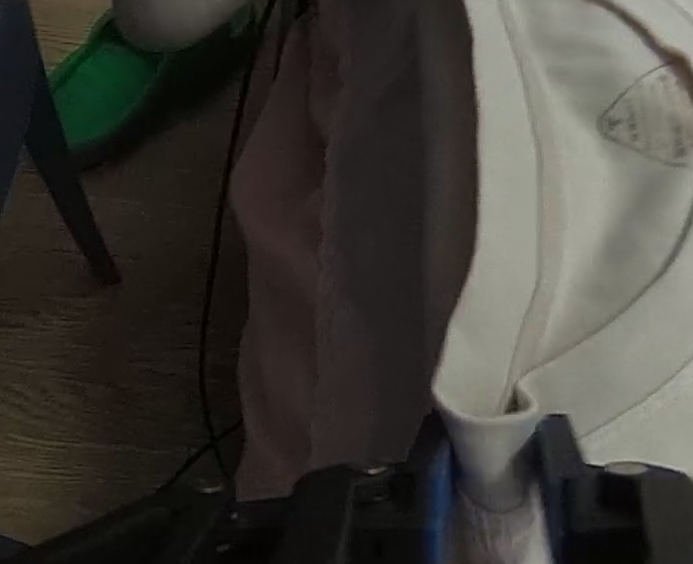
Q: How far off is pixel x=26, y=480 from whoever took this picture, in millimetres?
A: Roughly 563 millimetres from the viewpoint.
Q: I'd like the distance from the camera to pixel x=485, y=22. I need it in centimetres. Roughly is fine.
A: 18 centimetres from the camera.
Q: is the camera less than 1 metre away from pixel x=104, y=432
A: Yes
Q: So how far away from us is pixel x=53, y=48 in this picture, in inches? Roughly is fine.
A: The camera is 28 inches from pixel x=53, y=48.
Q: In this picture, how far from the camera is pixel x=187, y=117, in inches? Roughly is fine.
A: Looks like 28 inches.
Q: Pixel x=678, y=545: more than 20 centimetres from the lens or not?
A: No
